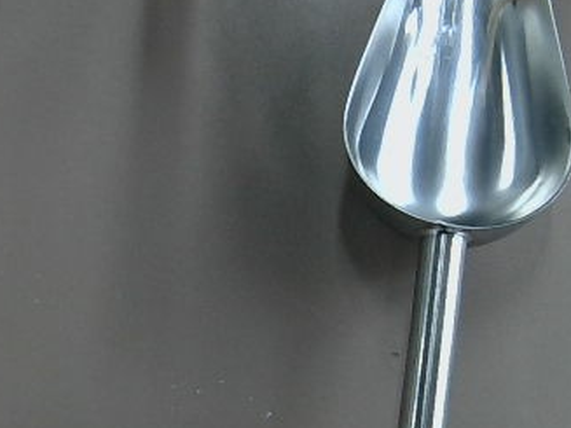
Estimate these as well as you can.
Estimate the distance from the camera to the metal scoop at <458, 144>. around 375 millimeters
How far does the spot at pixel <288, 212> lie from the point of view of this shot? around 387 millimeters
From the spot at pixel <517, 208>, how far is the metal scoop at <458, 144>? around 44 millimeters
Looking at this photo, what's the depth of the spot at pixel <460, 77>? around 388 millimeters
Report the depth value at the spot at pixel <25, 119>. around 397 millimeters
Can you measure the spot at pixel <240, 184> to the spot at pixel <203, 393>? around 102 millimeters
